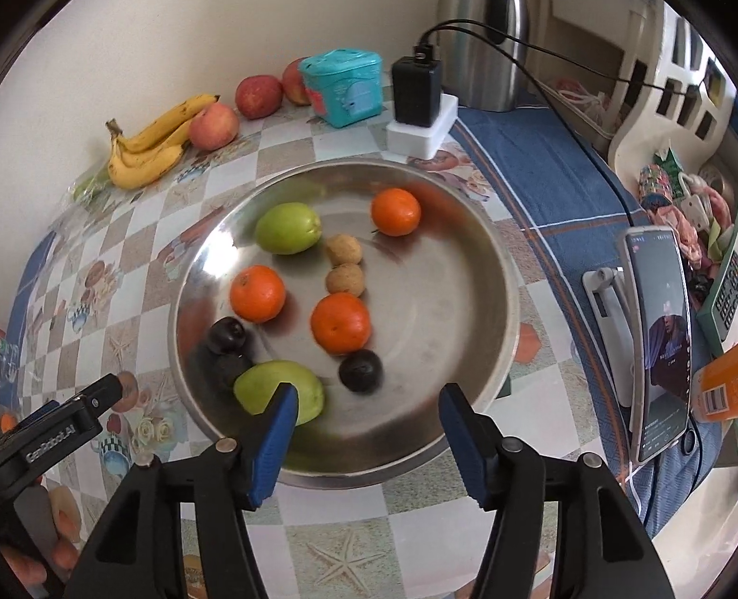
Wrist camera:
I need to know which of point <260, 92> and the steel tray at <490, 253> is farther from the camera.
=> Point <260, 92> is further away.
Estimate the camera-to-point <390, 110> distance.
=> Around 31.7 cm.
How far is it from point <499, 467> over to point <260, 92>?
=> Just about 45.9 cm.
